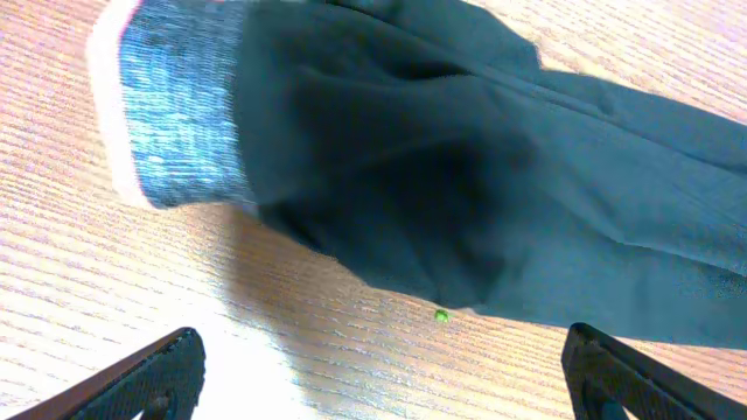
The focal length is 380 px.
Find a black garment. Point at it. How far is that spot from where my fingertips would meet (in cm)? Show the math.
Where the fingertips would meet: at (372, 344), depth ≈ 9.5 cm
Black garment: at (522, 191), depth ≈ 21.3 cm
Forward = object depth - fingertip depth = 21.3 - 9.5 = 11.8 cm
Right of the fingertips ≈ 8.3 cm
Down from the fingertips ≈ -4.4 cm
Total distance = √(forward² + right² + down²) = √(11.8² + 8.3² + (-4.4)²) = 15.1 cm
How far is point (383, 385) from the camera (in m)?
0.19
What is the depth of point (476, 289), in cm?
20.5
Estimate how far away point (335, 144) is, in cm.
19.6
